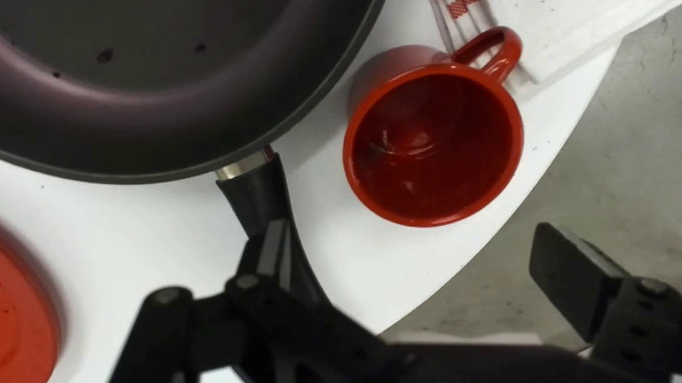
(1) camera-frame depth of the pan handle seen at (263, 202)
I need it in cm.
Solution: 26.3 centimeters
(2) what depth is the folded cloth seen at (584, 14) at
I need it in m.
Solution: 0.255 meters
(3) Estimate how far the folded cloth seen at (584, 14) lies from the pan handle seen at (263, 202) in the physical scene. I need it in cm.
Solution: 21.3 centimeters
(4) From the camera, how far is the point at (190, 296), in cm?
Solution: 10.9 centimeters
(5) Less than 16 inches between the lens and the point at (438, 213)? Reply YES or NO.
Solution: YES
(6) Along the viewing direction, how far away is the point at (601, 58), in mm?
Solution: 284 millimeters
